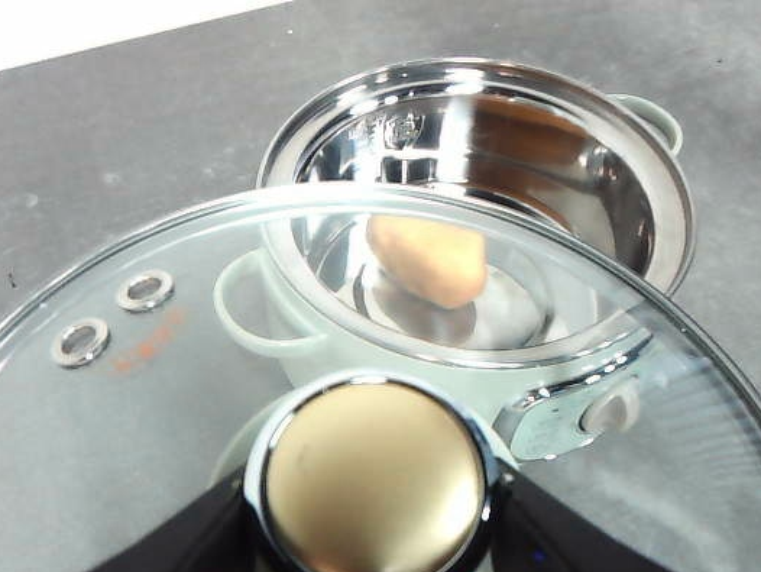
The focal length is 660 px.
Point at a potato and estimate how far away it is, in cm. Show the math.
Pixel: (437, 259)
Edge pixels: (371, 247), (486, 276)
Size in pixels = sqrt((486 - 371)**2 + (276 - 247)**2) = 119 px
Actual size ~ 7.5 cm
Depth = focal length * actual size / size in pixels = 660 * 7.5 / 119 = 41.6 cm
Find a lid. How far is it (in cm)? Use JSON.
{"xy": [99, 409], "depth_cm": 43.4}
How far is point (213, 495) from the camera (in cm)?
11.2
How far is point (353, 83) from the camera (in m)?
0.402
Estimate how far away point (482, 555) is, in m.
0.108
